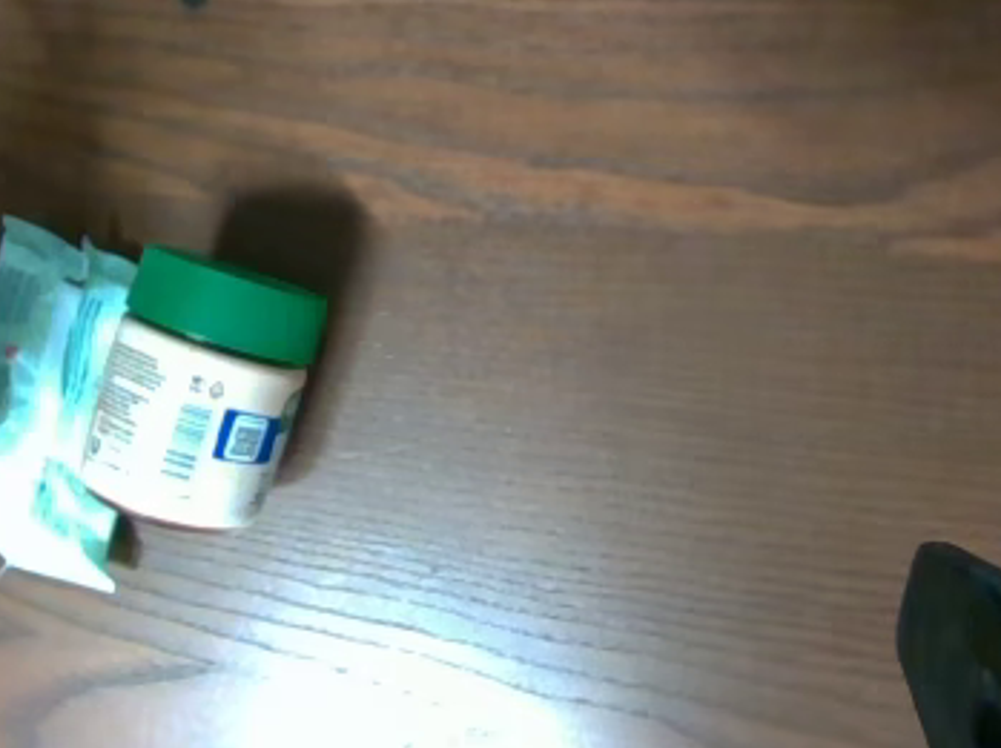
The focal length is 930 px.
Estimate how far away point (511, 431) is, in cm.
33.3
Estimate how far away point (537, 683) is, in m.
0.327
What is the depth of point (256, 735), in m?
0.349
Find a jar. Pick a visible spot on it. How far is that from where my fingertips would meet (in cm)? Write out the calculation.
Where the fingertips would meet: at (408, 644), depth ~ 9.5 cm
Jar: at (219, 336), depth ~ 29.5 cm
Ahead = object depth - fingertip depth = 29.5 - 9.5 = 20.0 cm
Right of the fingertips ~ -6.0 cm
Down from the fingertips ~ -2.4 cm
Total distance = sqrt(ahead**2 + right**2 + down**2) = sqrt(20.0**2 + (-6.0)**2 + (-2.4)**2) = 21.0 cm
